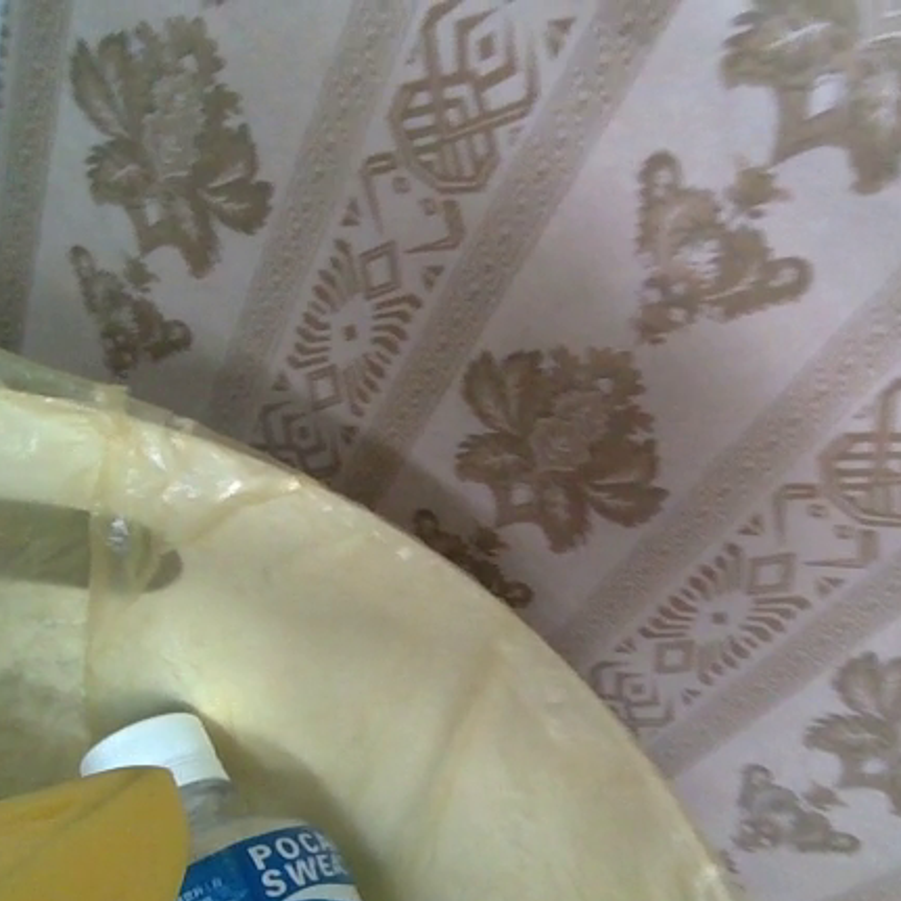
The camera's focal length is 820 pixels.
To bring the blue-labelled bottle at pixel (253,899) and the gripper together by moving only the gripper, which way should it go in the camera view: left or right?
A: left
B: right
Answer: A
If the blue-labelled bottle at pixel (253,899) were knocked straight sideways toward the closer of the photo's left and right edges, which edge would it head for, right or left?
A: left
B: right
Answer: A
